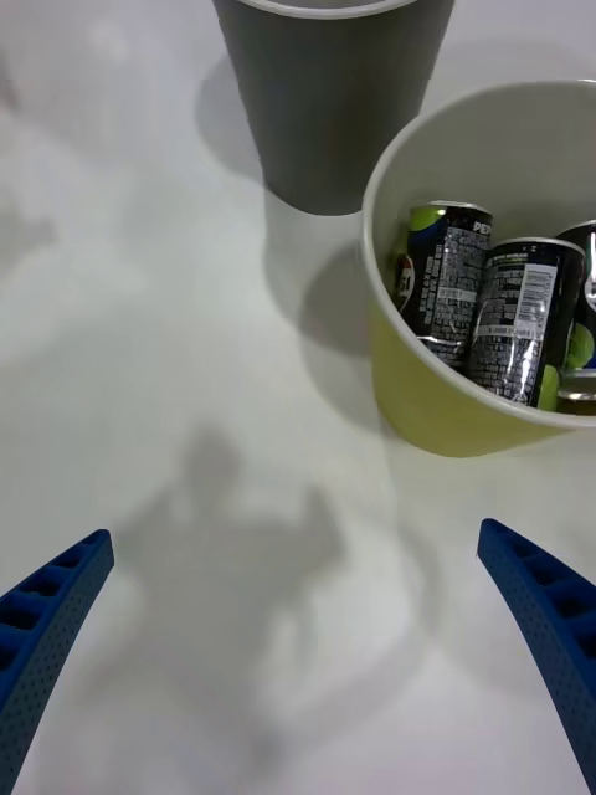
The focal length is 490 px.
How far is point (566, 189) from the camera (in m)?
0.329
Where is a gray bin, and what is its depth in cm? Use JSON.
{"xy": [317, 101], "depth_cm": 37.0}
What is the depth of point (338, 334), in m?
0.480
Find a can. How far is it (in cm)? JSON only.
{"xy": [527, 304], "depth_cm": 26.5}
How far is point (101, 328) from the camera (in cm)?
49.8
